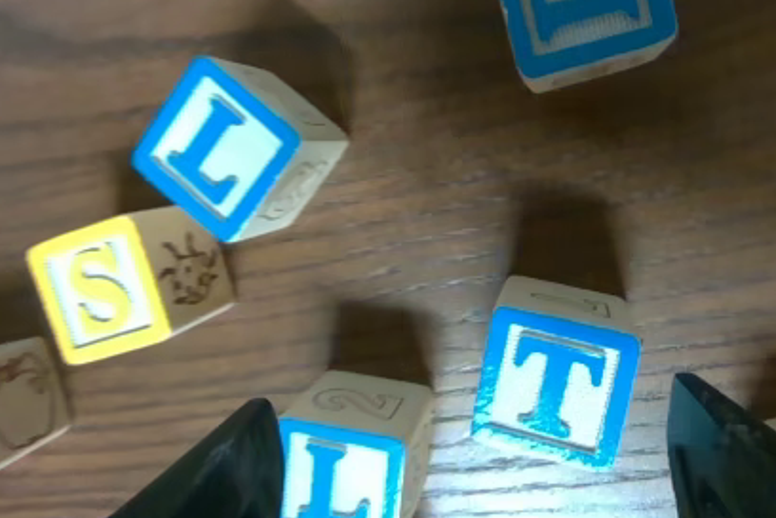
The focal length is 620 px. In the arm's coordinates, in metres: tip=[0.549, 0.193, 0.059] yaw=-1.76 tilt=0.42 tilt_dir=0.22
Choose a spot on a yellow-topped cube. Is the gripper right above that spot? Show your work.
Yellow-topped cube: at (130, 275)
Spot straight below the gripper: (483, 378)
Error right in the picture ≈ -0.081 m
Error up in the picture ≈ 0.018 m
Picture right, in the arm's axes = (cos(yaw), sin(yaw)) = (cos(-1.76), sin(-1.76)) = (-0.188, -0.982)
Picture up, in the arm's axes = (-sin(yaw), cos(yaw)) = (0.982, -0.188)
Move = error right × picture right + error up × picture up = -0.081 × (-0.188, -0.982) + 0.018 × (0.982, -0.188) = (0.033, 0.076) m
New position = tip + move = (0.549, 0.193) + (0.033, 0.076) = (0.582, 0.269) m
Length of the move = √(0.033² + 0.076²) = 0.083 m
Lined up (within 0.02 m)? 0.083 ≥ 0.02, so no
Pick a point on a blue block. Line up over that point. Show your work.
Blue block: at (562, 362)
Spot straight below the gripper: (483, 378)
Error right in the picture ≈ 0.016 m
Error up in the picture ≈ 0.004 m
Picture right, in the arm's axes = (cos(yaw), sin(yaw)) = (cos(-1.76), sin(-1.76)) = (-0.188, -0.982)
Picture up, in the arm's axes = (-sin(yaw), cos(yaw)) = (0.982, -0.188)
Move = error right × picture right + error up × picture up = 0.016 × (-0.188, -0.982) + 0.004 × (0.982, -0.188) = (0.001, -0.016) m
New position = tip + move = (0.549, 0.193) + (0.001, -0.016) = (0.550, 0.177) m
Length of the move = √(0.001² + (-0.016)²) = 0.016 m
Lined up before moving (within 0.02 m)? 0.016 < 0.02, so yes
